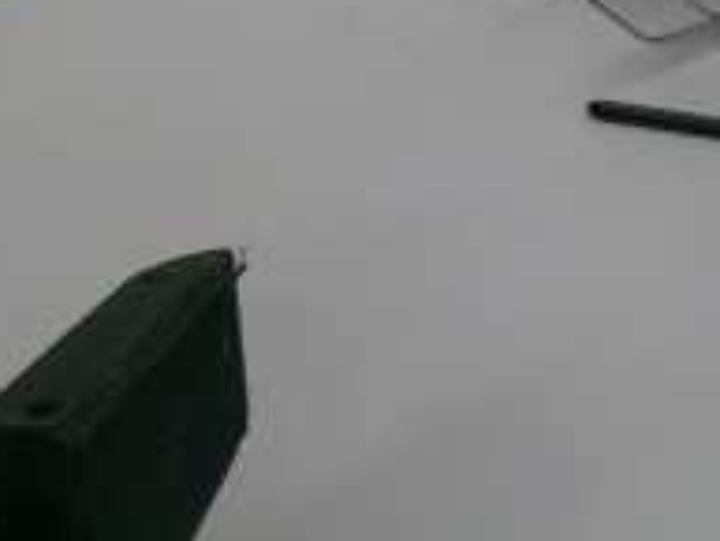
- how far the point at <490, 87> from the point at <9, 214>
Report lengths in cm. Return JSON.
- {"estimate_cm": 18.3}
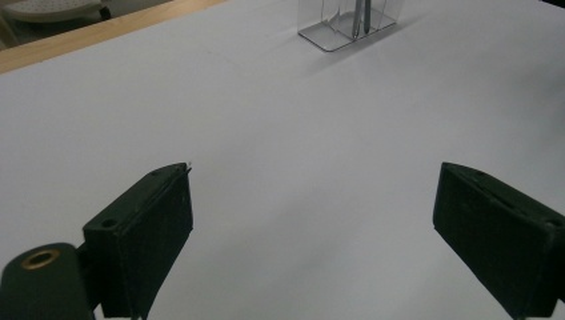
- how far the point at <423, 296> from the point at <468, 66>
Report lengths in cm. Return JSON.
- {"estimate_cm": 26.5}
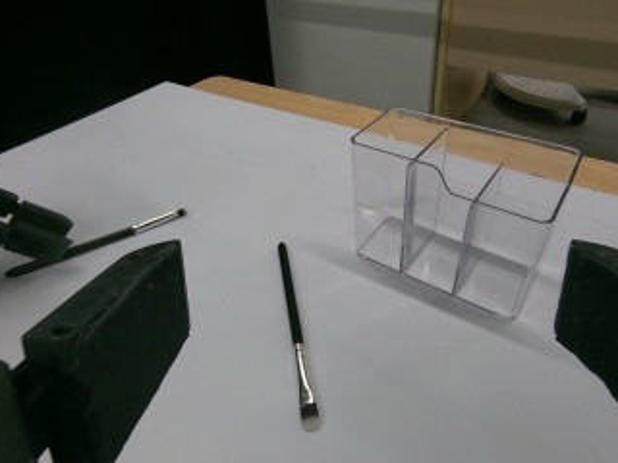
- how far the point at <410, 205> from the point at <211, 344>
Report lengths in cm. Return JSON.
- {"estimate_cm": 15.9}
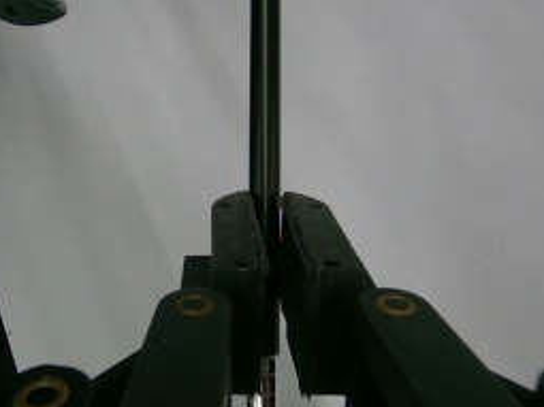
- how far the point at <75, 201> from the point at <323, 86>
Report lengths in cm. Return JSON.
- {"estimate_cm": 12.7}
